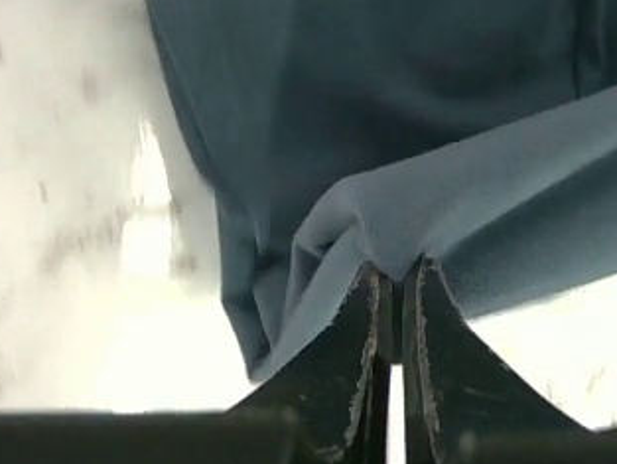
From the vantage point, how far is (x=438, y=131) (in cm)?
29.7

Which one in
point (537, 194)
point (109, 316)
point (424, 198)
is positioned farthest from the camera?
point (109, 316)

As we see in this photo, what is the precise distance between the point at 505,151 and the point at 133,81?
0.130m

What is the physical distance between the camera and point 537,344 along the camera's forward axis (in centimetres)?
41.8

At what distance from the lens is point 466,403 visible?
0.079m

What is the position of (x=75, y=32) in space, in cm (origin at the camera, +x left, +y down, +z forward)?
(7.0, -6.1, 24.2)

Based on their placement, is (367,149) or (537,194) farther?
(367,149)

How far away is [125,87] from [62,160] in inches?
1.23

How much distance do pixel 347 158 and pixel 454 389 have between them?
0.681ft

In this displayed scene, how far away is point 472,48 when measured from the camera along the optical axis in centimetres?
29.2

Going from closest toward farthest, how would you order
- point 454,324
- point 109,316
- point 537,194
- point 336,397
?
point 336,397
point 454,324
point 537,194
point 109,316

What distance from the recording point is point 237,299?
0.300 meters

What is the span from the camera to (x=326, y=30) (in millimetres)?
266

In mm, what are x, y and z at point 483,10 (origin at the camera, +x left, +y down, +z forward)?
(-67, -85, 287)

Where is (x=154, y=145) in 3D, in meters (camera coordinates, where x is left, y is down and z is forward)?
(0.052, -0.030, 0.270)

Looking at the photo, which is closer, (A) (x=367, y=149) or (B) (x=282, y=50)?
(B) (x=282, y=50)

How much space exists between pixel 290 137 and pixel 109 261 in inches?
3.07

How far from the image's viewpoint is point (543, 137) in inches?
7.53

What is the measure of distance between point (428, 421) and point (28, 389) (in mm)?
255

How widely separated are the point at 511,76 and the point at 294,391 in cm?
24.7

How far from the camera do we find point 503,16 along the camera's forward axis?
0.954 feet

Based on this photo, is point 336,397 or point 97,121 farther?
point 97,121

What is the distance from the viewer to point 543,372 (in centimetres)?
43.2
